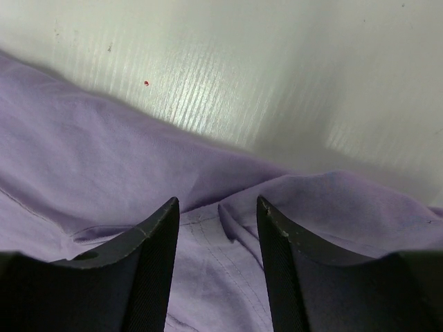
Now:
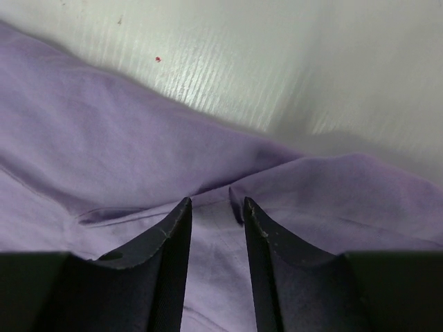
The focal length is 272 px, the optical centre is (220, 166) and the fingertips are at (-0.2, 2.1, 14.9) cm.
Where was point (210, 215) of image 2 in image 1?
[200, 231]
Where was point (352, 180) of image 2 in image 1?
[334, 196]
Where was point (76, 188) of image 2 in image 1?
[71, 207]
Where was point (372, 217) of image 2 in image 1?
[355, 233]
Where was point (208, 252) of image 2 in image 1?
[200, 267]
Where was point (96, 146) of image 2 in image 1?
[89, 167]
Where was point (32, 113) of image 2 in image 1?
[29, 137]
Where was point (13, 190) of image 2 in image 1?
[13, 210]
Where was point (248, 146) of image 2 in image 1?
[233, 163]
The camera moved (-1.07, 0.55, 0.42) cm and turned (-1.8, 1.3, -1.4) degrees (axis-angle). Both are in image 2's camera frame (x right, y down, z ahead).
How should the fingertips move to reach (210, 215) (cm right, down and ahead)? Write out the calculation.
Match in image 1: (200, 231)
Lens distortion: small
Without the rotation = (200, 231) rotated by (1.8, -1.3, 1.4) degrees = (192, 222)
Parallax in x = 192 - 210 = -18 px
Pixels from centre = 192 - 220 = -28 px
Depth = (focal length * move right - pixels from centre * move ahead) / parallax = (272 * (-1.07) - (-28) * 0.42) / (-18) = (-291.04 - (-11.76)) / (-18) = -279.28 / (-18) = 15.5 cm
Right of the camera = (x - centre x) * depth / focal length = (210 - 220) * 15.5 / 272 = -0.6 cm
Down from the camera = (y - centre y) * depth / focal length = (215 - 166) * 15.5 / 272 = 2.8 cm
From the fingertips = (right, down, depth) - fingertips = (-0.6, 2.8, 15.5) - (-0.2, 2.1, 14.9) = (-0.4, 0.7, 0.6) cm
Between the fingers? yes
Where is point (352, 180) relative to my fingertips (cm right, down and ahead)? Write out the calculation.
Match in image 1: (334, 196)
Lens distortion: small
Without the rotation = (334, 196) rotated by (1.8, -1.3, 1.4) degrees = (326, 190)
Parallax in x = 326 - 352 = -26 px
Pixels from centre = 326 - 220 = 106 px
Depth = (focal length * move right - pixels from centre * move ahead) / parallax = (272 * (-1.07) - 106 * 0.42) / (-26) = (-291.04 - 44.52) / (-26) = -335.56 / (-26) = 12.9 cm
Right of the camera = (x - centre x) * depth / focal length = (352 - 220) * 12.9 / 272 = 6.3 cm
Down from the camera = (y - centre y) * depth / focal length = (180 - 166) * 12.9 / 272 = 0.7 cm
From the fingertips = (right, down, depth) - fingertips = (6.3, 0.7, 12.9) - (-0.2, 2.1, 14.9) = (6.5, -1.4, -2.0) cm
Between the fingers? no
